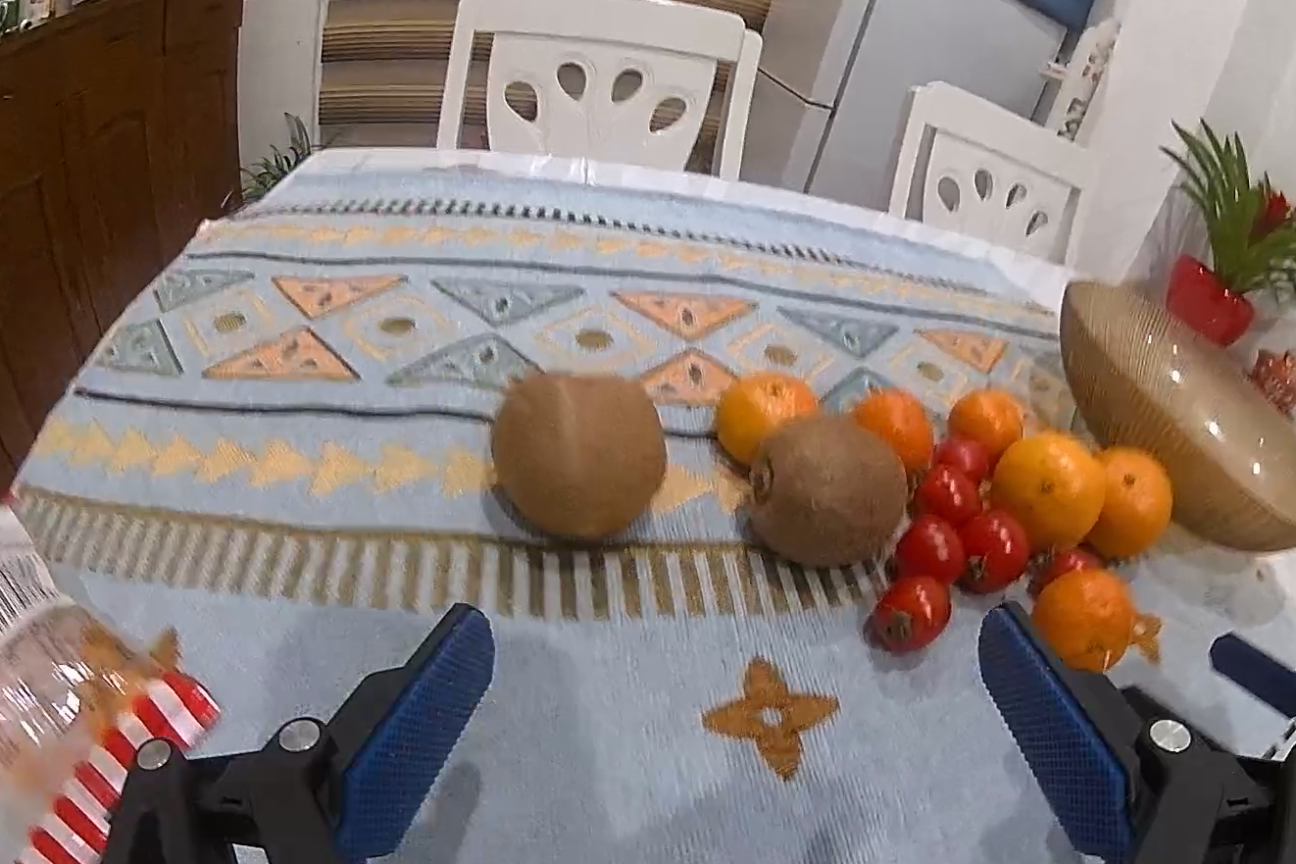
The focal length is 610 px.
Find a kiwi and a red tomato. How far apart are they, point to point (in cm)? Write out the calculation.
Kiwi: at (578, 451), depth ≈ 18.3 cm
Red tomato: at (992, 539), depth ≈ 22.5 cm
Offset in the image plane ≈ 15.5 cm
Depth offset = 22.5 − 18.3 = 4.2 cm
Distance = √(offset in the image plane² + depth offset²) = √(15.5² + 4.2²) = 16.1 cm
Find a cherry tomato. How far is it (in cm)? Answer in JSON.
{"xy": [911, 615], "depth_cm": 19.2}
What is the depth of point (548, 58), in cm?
56.9
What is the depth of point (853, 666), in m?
0.198
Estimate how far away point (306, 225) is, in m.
0.300
